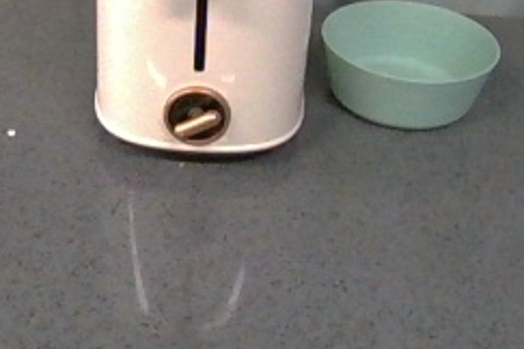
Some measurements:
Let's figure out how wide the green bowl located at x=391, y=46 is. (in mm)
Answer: Looks like 111 mm.
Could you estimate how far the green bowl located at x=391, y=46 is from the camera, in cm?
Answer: Approximately 65.0 cm.
